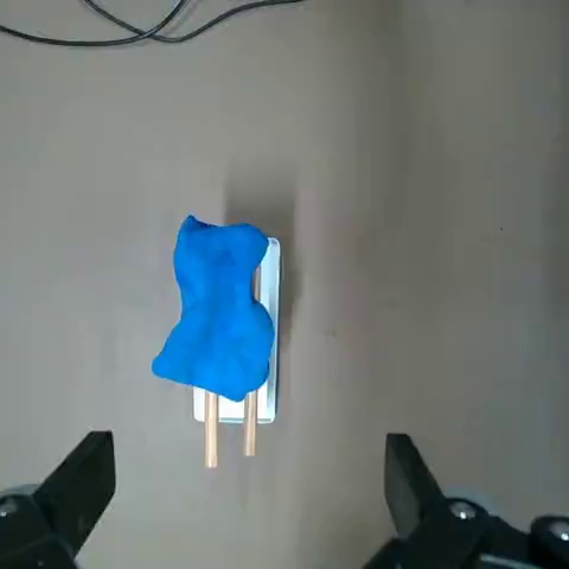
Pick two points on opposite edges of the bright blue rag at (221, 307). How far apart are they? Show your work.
Real span ≈ 15.7 cm
Endpoints: (206, 388), (238, 224)
Span in pixels = √((238 - 206)² + (388 - 224)²) = 167 px
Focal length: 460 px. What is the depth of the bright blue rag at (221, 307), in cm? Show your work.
Depth = focal length × real span / span in pixels = 460 × 15.7 / 167 = 43.2 cm
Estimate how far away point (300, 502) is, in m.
0.61
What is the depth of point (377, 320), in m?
0.59
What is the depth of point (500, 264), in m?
0.58
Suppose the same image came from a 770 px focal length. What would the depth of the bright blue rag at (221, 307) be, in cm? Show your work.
Depth = focal length × real span / span in pixels = 770 × 15.7 / 167 = 72.4 cm
